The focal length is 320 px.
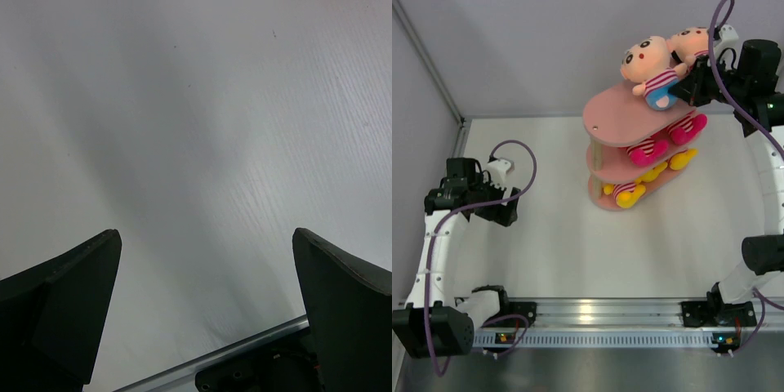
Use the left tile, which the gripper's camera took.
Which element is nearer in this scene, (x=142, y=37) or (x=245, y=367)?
(x=142, y=37)

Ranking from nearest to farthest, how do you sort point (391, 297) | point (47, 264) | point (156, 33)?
point (391, 297) → point (47, 264) → point (156, 33)

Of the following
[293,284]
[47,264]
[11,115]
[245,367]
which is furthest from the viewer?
[245,367]

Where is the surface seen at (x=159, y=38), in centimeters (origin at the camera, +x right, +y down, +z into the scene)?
(-3.1, -13.4, 27.0)

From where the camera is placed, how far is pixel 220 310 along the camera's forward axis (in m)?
0.34

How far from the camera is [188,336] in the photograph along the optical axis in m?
0.35

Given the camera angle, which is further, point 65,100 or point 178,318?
point 178,318

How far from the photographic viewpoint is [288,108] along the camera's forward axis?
0.28 metres

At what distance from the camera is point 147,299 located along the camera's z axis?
33.9 centimetres

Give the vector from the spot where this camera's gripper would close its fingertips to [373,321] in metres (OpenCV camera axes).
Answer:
(0.038, 0.011, -0.074)

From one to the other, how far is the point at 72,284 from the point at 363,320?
0.08 meters

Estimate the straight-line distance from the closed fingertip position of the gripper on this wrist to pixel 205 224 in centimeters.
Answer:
16.5

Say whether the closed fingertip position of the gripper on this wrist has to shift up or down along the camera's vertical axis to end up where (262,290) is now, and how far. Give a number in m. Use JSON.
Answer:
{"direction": "down", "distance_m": 0.080}

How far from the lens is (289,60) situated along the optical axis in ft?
0.89

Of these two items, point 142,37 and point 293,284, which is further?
point 293,284

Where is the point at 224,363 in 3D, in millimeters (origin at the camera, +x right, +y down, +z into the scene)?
(32, 190, 358)

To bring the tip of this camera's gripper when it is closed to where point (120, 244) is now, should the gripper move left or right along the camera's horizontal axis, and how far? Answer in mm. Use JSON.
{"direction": "left", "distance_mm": 41}

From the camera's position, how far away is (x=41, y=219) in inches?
12.46

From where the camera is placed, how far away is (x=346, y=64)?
0.893 ft

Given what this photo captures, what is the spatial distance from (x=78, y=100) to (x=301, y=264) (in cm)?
24.1

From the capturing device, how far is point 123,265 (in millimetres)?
328

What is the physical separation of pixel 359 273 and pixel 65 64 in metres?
0.28

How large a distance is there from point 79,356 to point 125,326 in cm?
26.5

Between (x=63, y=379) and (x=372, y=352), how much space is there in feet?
0.28

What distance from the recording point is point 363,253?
1.049 feet

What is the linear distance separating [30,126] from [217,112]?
17.1 cm

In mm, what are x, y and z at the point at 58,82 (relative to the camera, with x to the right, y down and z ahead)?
(-121, -100, 281)
